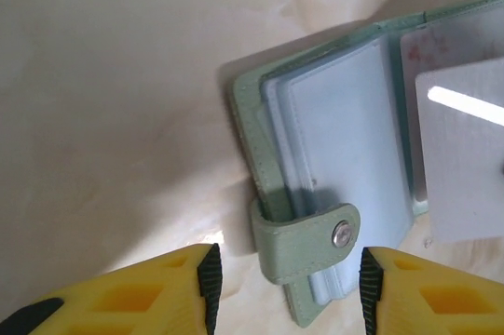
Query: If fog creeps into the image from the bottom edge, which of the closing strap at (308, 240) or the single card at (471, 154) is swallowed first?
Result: The closing strap.
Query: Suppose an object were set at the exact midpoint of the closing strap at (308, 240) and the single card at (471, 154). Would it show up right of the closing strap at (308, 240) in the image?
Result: Yes.
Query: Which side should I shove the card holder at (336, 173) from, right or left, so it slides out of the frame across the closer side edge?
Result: Left.
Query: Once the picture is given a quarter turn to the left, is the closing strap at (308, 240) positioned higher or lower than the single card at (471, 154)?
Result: Lower.
